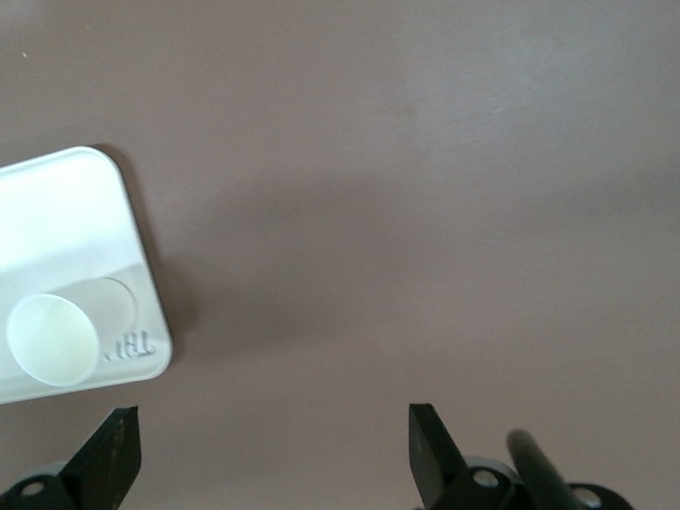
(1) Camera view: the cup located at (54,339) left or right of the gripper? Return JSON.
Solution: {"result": "left"}
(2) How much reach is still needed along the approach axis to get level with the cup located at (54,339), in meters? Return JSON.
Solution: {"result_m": 0.193}
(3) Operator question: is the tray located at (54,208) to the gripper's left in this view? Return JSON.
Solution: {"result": true}
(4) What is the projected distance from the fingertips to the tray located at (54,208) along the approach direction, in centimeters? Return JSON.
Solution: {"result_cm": 26.0}
